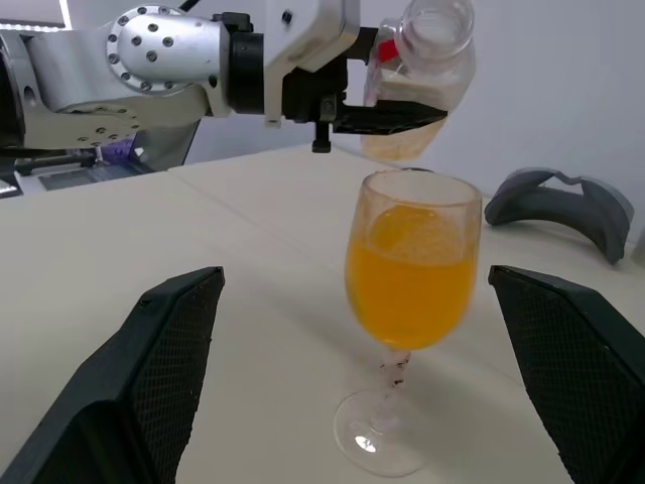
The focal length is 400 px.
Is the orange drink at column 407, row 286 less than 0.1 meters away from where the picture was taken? no
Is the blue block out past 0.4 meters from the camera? I don't see any blue block in this image.
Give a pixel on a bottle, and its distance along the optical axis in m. column 424, row 72, 0.224 meters
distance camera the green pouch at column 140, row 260 I can't find the green pouch in this picture.
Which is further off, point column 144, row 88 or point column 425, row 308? The farther one is point column 144, row 88.
